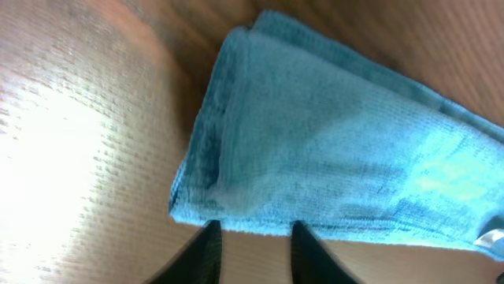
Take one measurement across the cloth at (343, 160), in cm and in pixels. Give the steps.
Actual size ≈ 12.1 cm
Edges: (335, 238), (356, 52)
Size in the image = √((356 - 335)² + (238 - 52)²) = 187 px
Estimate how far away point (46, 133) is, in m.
0.108
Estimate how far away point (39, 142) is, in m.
0.109
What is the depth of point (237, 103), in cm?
11.4
